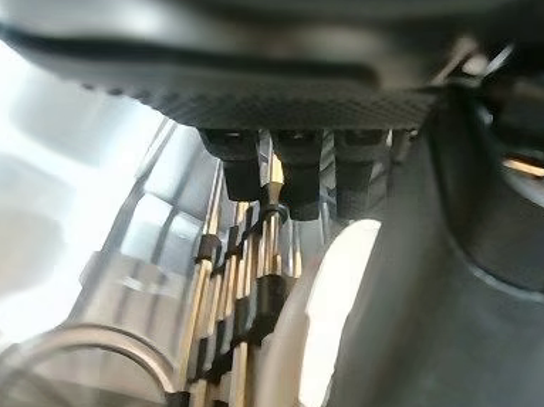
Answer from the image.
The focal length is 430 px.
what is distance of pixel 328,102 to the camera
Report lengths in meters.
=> I'd say 0.066 m.
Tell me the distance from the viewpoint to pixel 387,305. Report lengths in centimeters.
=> It's 5.8 cm away.
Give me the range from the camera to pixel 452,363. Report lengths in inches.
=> Looks like 2.1 in.
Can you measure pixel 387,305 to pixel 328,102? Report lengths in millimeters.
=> Approximately 31 mm.
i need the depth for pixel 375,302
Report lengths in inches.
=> Roughly 2.4 in from the viewpoint.
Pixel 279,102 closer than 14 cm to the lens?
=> yes
